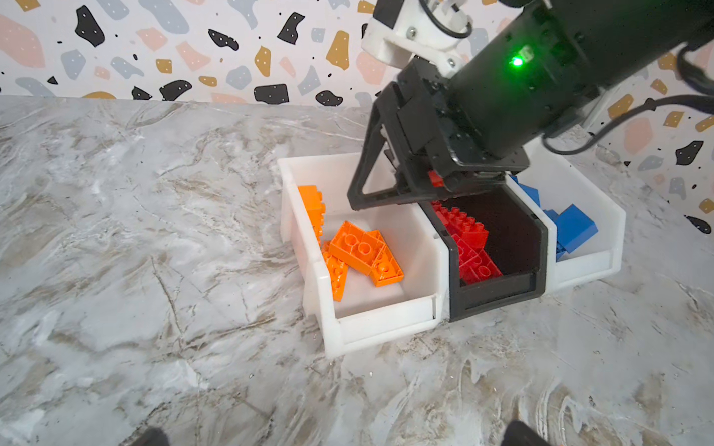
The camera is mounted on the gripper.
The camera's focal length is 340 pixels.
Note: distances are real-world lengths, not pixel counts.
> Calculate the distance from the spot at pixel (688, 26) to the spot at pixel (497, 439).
Measured point to point, the spot at pixel (688, 26) and the spot at pixel (497, 439) are 272 mm apart.
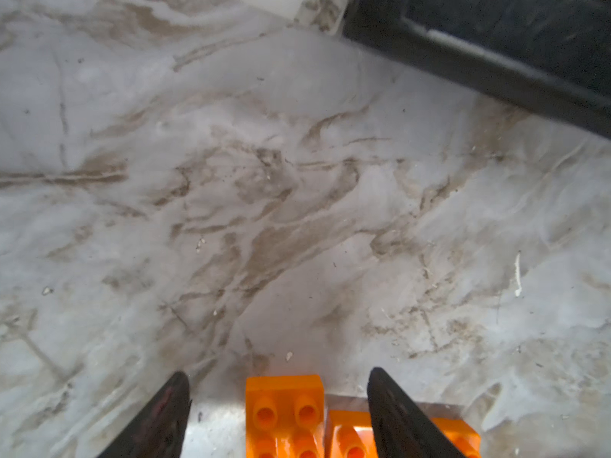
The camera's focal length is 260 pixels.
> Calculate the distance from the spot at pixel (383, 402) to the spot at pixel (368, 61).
Measured point to point, the spot at pixel (383, 402) and the spot at pixel (368, 61) are 125 mm apart.
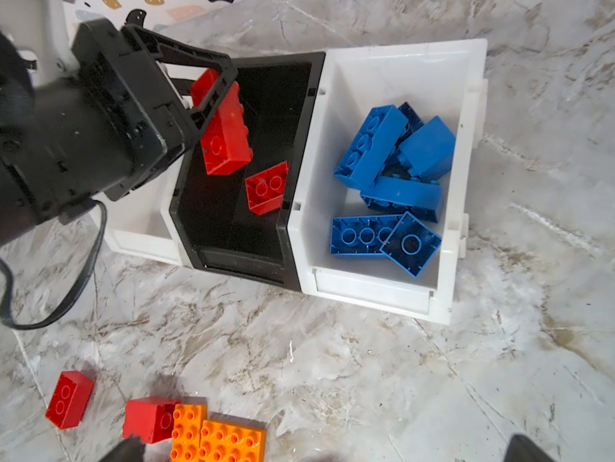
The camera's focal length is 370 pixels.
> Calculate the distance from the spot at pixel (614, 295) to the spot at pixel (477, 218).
Measured point to point, the spot at pixel (614, 295) and the spot at pixel (477, 218) are 104 mm apart.
